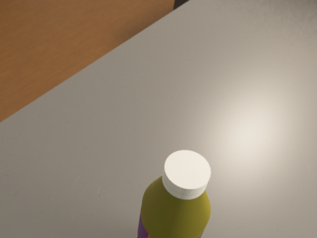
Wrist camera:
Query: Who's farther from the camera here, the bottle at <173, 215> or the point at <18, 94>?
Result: The point at <18, 94>, it's more distant.
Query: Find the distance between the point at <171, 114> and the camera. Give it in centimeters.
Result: The camera is 46.9 cm from the point at <171, 114>.
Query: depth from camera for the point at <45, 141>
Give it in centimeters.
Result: 41.4 cm, roughly.
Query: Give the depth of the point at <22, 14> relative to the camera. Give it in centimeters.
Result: The point at <22, 14> sits about 220.3 cm away.
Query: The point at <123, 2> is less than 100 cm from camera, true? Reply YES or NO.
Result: NO.
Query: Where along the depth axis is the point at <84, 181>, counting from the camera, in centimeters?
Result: 38.3 cm.
